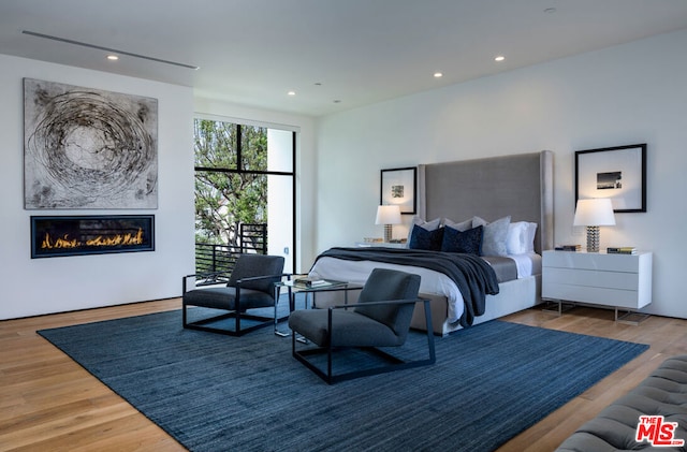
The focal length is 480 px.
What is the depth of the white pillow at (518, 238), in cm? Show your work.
Endpoints: (517, 222), (516, 254)
True size ≈ 39.1 cm
Size in the image = √((517 − 516)² + (254 − 222)²) = 32 px
Distance from the camera = focal length × true size / size in the image = 480 × 39.1 / 32 = 586.5 cm
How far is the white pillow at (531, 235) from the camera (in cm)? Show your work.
Endpoints: (532, 222), (528, 252)
True size ≈ 38.0 cm
Size in the image = √((532 − 528)² + (252 − 222)²) = 30 px
Distance from the camera = focal length × true size / size in the image = 480 × 38.0 / 30 = 608.0 cm
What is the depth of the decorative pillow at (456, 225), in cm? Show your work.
Endpoints: (443, 224), (472, 225)
True size ≈ 35.7 cm
Size in the image = √((472 − 443)² + (225 − 224)²) = 29 px
Distance from the camera = focal length × true size / size in the image = 480 × 35.7 / 29 = 590.9 cm
